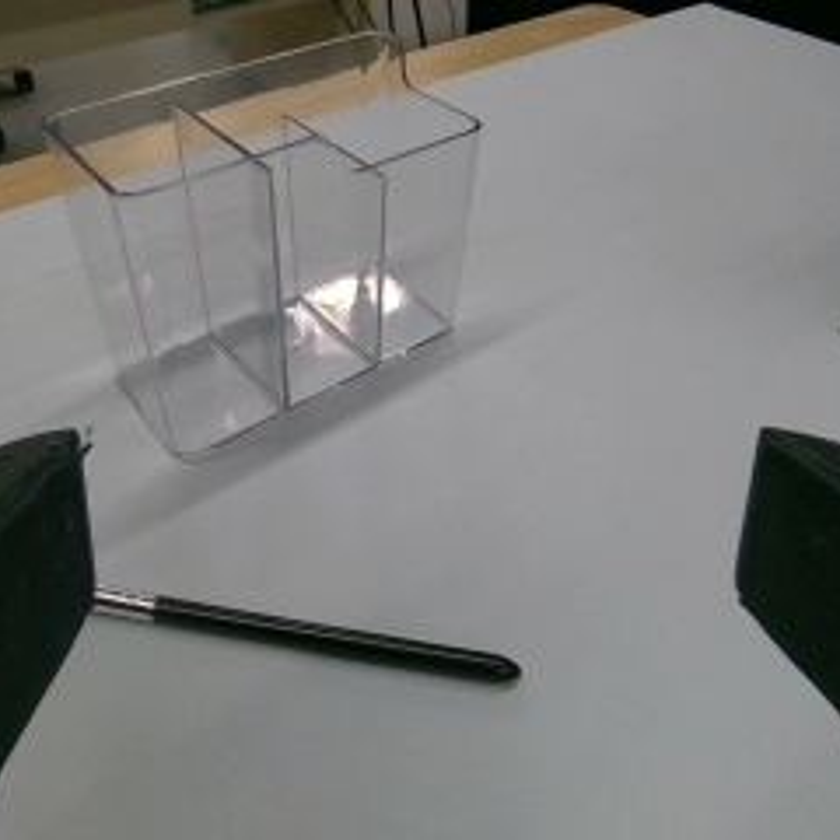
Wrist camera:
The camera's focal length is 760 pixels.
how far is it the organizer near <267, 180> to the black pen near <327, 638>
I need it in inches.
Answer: 5.0 inches
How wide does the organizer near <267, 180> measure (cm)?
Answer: 13.1 centimetres
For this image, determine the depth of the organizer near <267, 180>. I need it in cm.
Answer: 21.0 centimetres
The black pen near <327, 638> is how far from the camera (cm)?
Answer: 21.0 centimetres
